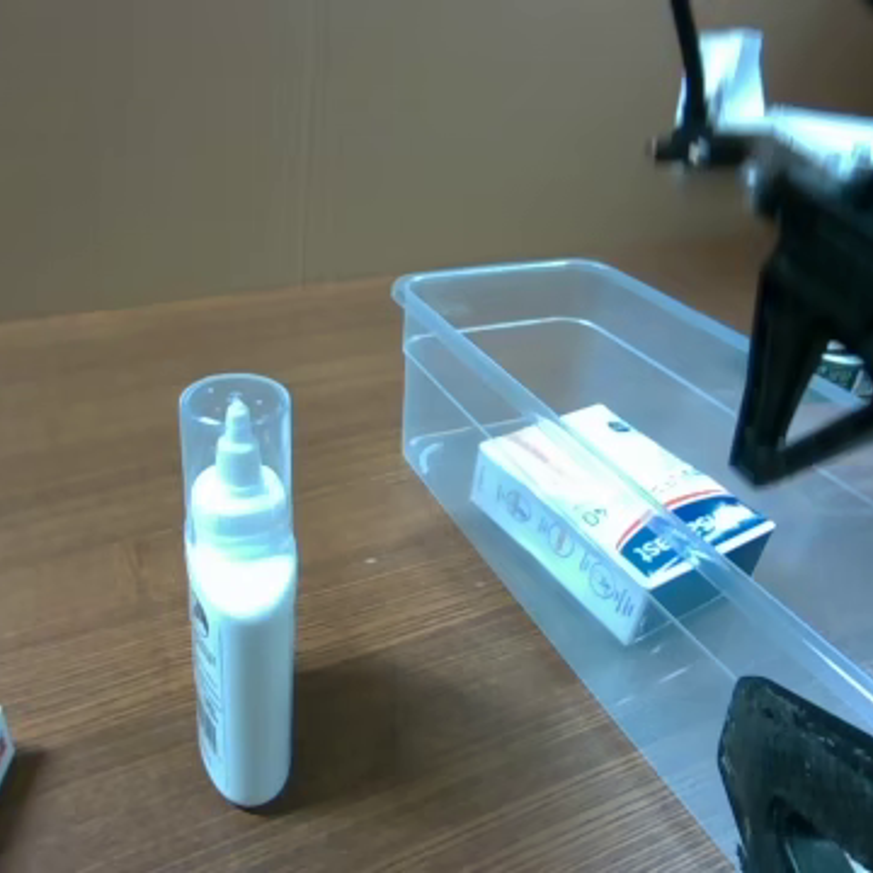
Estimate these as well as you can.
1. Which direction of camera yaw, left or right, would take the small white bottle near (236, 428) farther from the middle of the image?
Right
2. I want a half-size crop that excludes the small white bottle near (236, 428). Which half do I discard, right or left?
Left
